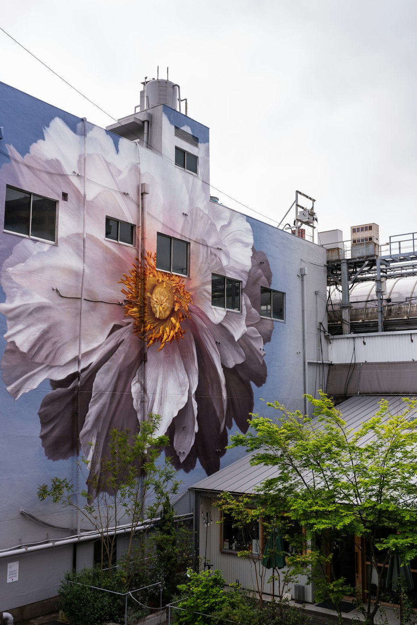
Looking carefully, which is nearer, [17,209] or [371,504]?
[371,504]

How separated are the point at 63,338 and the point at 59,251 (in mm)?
2902

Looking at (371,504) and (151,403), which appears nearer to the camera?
(371,504)

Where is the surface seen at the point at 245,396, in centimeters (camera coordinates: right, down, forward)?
(169, 384, 2661)

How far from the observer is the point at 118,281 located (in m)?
21.2

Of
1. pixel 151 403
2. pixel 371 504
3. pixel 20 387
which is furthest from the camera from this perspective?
pixel 151 403

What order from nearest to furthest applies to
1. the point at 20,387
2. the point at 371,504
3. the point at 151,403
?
1. the point at 371,504
2. the point at 20,387
3. the point at 151,403

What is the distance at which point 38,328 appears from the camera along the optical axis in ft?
60.4

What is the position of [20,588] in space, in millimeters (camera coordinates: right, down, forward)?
(-5603, 8249, 17273)

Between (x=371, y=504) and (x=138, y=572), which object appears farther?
(x=138, y=572)

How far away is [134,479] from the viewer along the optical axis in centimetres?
1978

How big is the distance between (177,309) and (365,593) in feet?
40.5

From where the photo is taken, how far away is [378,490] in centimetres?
1466

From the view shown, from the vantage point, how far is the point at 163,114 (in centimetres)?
2393

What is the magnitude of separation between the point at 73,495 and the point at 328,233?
23.9 m

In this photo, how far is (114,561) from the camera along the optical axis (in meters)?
20.2

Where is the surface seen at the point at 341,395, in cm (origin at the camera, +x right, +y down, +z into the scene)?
(698, 440, 3061)

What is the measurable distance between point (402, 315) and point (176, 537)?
18038mm

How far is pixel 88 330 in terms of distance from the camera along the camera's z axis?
65.5 ft

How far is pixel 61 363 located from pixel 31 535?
17.5ft

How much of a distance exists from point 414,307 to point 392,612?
56.1ft

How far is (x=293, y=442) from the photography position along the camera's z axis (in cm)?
1686

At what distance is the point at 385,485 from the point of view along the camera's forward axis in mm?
14476
